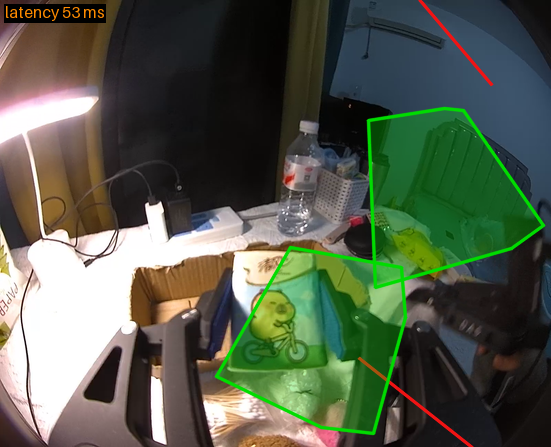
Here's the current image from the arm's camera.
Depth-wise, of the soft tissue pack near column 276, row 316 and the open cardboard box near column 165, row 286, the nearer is the soft tissue pack.
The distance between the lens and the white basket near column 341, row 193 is 454mm.
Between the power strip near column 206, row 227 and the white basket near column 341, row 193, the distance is 295mm.
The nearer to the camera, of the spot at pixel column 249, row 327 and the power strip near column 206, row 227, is the spot at pixel column 249, row 327.
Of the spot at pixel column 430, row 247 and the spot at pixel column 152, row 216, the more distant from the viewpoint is the spot at pixel column 430, row 247.
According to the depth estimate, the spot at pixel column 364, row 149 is 1615mm from the camera.
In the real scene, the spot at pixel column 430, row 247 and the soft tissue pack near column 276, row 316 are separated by 436mm, point to point.
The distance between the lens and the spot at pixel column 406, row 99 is 1455mm.
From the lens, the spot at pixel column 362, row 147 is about 1619mm away.
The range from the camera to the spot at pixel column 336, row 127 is 1638mm.
